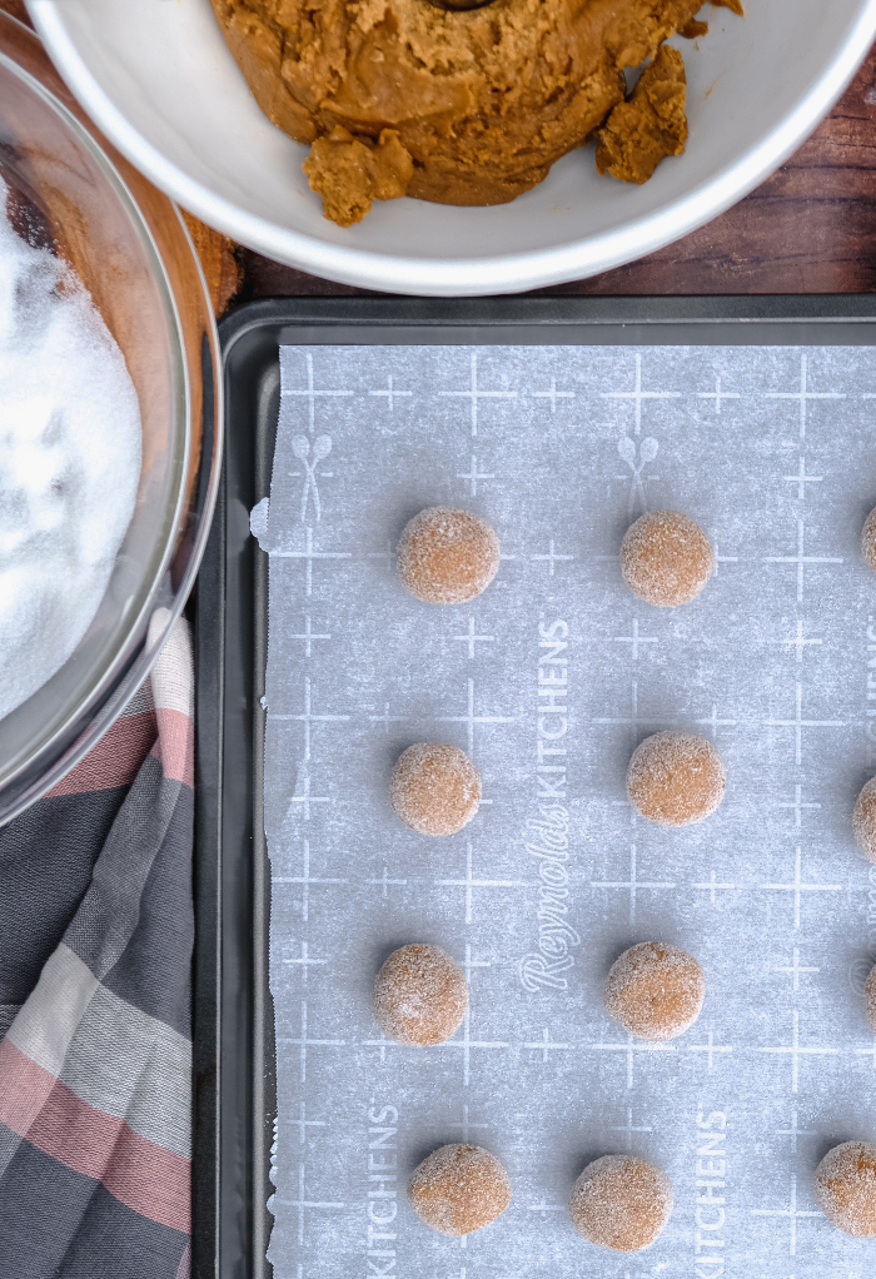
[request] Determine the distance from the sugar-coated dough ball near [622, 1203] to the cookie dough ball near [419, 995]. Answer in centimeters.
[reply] Straight-line distance, the sugar-coated dough ball near [622, 1203] to the cookie dough ball near [419, 995]: 8.7 cm.
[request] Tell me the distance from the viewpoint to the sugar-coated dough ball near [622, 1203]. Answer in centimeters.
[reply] The range from the camera to the sugar-coated dough ball near [622, 1203] is 47.2 cm.
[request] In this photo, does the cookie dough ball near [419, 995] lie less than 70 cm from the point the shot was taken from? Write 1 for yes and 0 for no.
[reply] 1
